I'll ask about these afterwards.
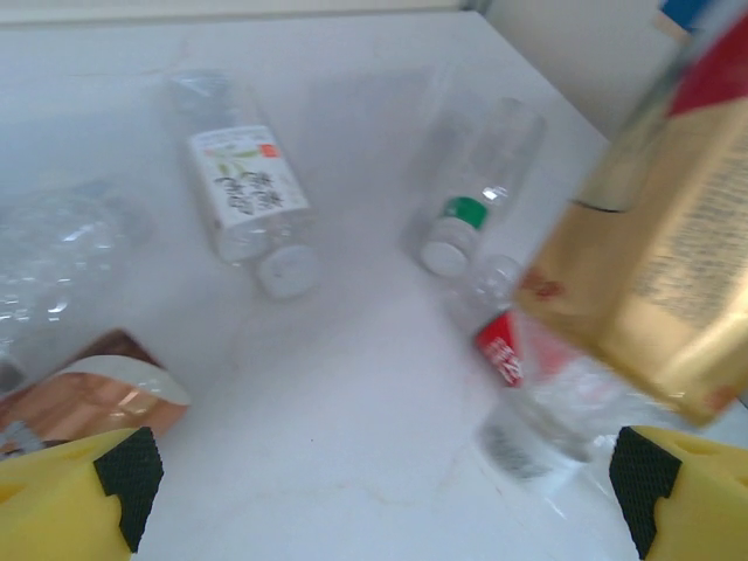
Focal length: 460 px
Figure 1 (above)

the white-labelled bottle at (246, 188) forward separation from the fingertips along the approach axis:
9 inches
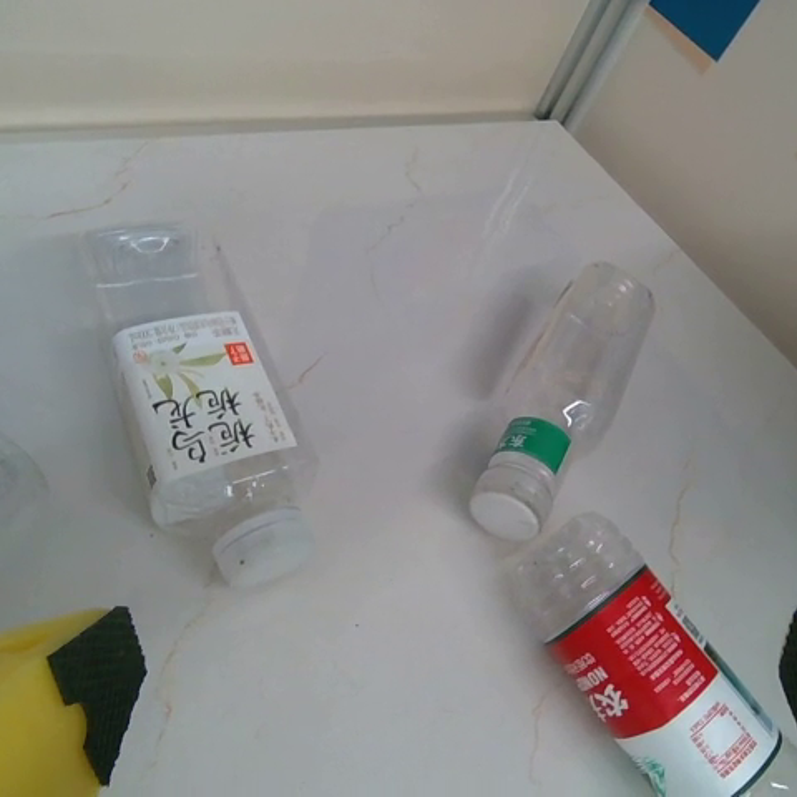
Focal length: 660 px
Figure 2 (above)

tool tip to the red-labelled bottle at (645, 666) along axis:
5 inches
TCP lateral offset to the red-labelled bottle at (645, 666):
right by 3 inches
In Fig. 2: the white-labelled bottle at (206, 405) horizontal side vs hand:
left
